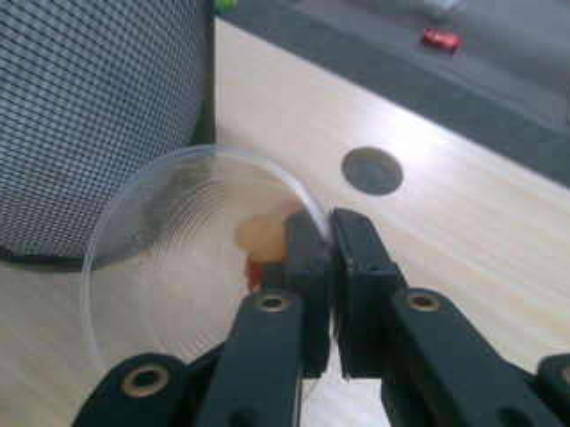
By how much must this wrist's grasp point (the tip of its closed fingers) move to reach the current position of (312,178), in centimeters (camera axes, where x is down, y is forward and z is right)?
(-3.3, 18.6, 1.2)

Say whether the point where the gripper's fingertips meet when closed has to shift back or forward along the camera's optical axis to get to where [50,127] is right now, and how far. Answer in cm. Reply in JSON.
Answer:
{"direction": "forward", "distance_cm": 4.3}

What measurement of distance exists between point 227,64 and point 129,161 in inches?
8.29

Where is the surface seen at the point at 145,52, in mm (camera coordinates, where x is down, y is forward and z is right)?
(-69, 165, -60)

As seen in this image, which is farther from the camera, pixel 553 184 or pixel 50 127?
pixel 553 184

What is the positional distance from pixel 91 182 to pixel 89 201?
0.014m

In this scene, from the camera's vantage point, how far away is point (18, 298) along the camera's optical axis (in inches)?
9.21

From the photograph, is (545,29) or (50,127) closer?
(50,127)

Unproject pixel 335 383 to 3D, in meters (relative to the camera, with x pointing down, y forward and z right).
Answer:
(0.097, 0.220, 0.029)

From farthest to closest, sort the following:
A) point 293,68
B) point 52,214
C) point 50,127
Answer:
point 293,68 → point 52,214 → point 50,127

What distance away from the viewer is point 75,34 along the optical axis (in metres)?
0.140

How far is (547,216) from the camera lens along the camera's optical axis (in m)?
0.296

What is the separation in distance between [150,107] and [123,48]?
3.2cm

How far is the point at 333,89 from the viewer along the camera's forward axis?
14.08 inches

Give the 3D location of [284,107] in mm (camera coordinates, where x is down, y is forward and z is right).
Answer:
(-93, 340, -1)

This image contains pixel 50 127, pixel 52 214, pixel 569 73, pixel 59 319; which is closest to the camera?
pixel 50 127

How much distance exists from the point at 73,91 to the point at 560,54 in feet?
6.280

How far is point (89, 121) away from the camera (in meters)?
0.163

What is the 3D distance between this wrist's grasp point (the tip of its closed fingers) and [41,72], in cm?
11.7

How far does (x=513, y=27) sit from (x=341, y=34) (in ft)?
2.502

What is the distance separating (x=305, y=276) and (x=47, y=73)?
0.129 m

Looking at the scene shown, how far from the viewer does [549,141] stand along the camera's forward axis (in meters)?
1.261

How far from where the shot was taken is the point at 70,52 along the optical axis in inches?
5.61

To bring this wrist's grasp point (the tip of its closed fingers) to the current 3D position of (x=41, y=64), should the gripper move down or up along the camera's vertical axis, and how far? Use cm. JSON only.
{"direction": "up", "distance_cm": 6.0}

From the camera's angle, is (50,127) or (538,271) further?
(538,271)

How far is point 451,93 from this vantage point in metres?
1.350

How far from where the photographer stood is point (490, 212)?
0.293 m
